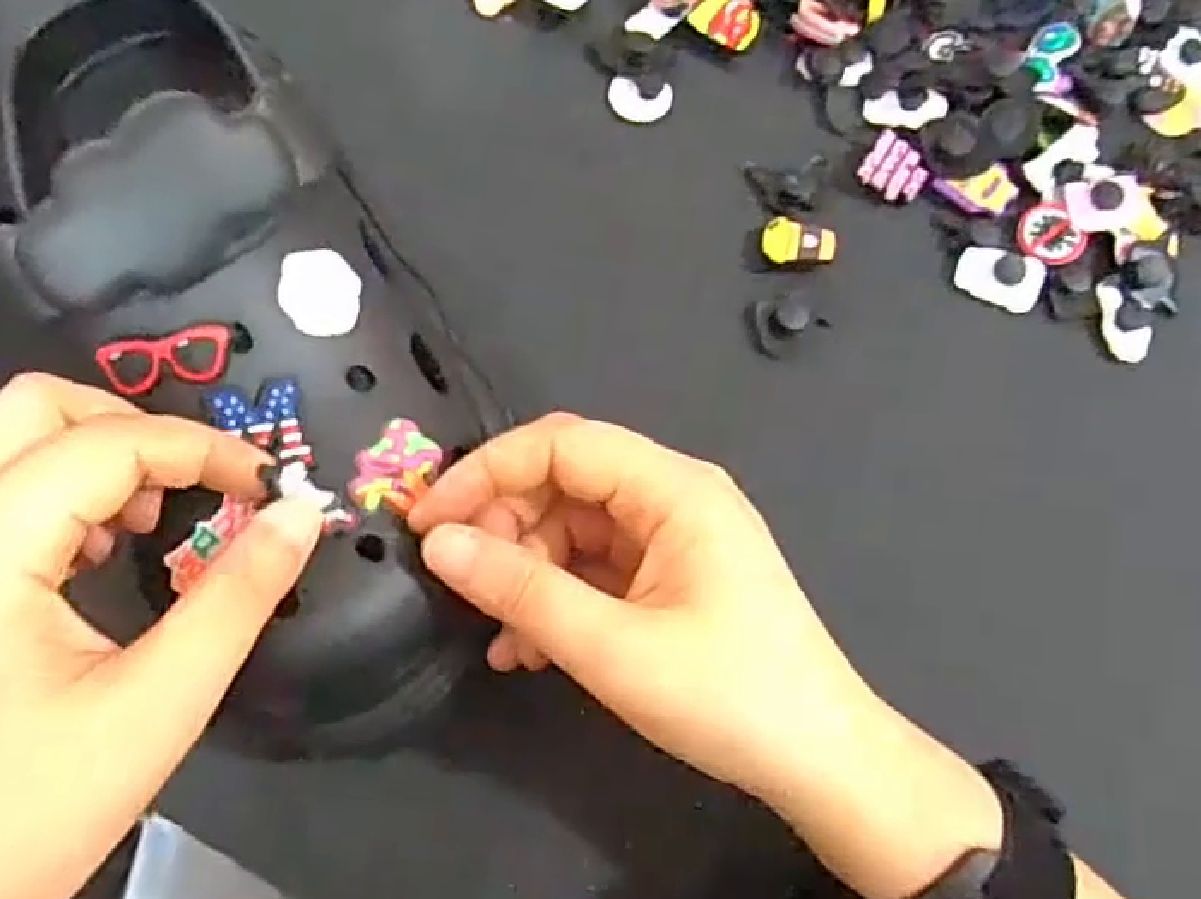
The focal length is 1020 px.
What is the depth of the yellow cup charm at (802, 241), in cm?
37.6
